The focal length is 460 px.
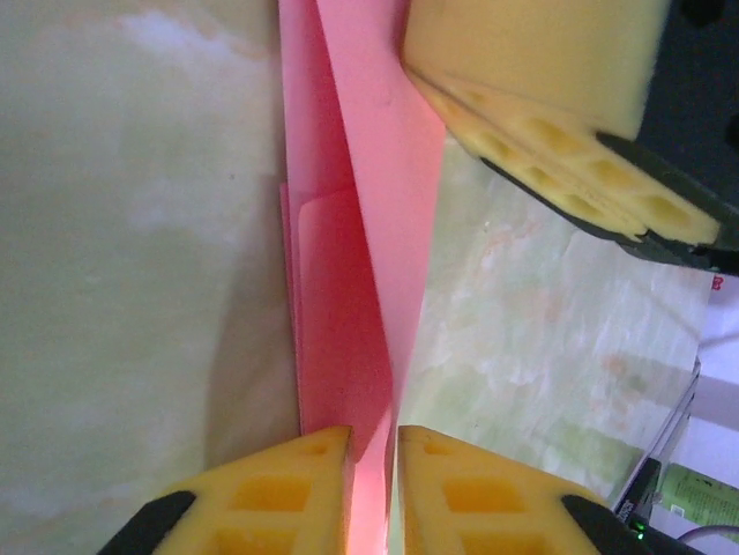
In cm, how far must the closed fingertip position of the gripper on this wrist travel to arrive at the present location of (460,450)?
2.3

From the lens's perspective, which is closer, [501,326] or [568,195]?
[568,195]

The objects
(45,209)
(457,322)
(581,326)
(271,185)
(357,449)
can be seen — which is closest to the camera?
(45,209)

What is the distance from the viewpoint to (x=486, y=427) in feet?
0.483

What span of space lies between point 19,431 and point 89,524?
1.8 centimetres

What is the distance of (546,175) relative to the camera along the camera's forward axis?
0.094 m

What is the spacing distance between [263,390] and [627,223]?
0.257ft

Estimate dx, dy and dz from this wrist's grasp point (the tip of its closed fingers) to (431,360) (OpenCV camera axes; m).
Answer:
(0.015, -0.009, 0.020)

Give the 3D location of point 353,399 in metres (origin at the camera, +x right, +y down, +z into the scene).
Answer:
(-0.003, 0.025, 0.093)

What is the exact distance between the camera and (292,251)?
76mm

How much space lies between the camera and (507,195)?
127 millimetres

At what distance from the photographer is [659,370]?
1.197ft

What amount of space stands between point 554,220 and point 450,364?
0.066 m

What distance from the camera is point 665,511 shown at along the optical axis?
0.485 metres

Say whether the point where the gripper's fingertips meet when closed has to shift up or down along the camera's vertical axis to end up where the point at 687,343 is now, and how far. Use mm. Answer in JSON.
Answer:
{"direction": "down", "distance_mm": 37}

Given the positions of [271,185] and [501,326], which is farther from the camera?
[501,326]

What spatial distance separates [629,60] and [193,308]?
0.068m

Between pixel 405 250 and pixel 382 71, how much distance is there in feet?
0.113

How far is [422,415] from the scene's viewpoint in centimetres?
11.7

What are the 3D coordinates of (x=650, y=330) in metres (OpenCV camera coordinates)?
(0.190, 0.036, 0.304)

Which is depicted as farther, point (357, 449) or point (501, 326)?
point (501, 326)

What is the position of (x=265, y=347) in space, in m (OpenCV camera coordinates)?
(-0.018, 0.012, 0.077)

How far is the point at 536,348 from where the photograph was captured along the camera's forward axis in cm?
16.4

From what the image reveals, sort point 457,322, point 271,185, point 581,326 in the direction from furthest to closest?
point 581,326
point 457,322
point 271,185

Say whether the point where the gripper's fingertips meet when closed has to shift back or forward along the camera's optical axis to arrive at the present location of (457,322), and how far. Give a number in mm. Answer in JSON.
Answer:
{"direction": "forward", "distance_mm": 26}

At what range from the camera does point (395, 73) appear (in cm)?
8.1
